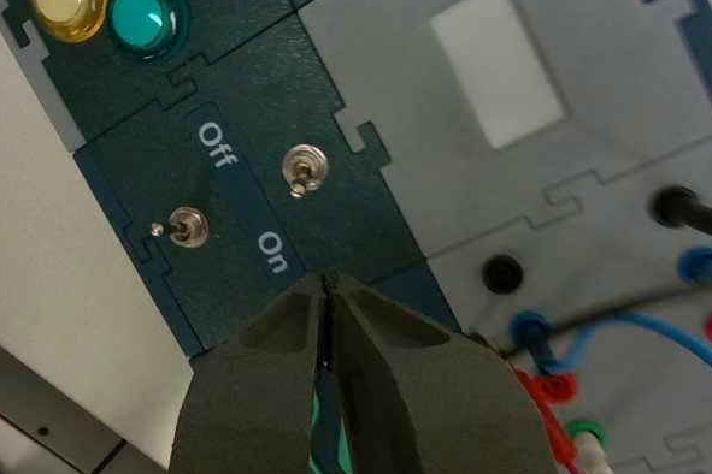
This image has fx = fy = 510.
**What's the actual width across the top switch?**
1.7 cm

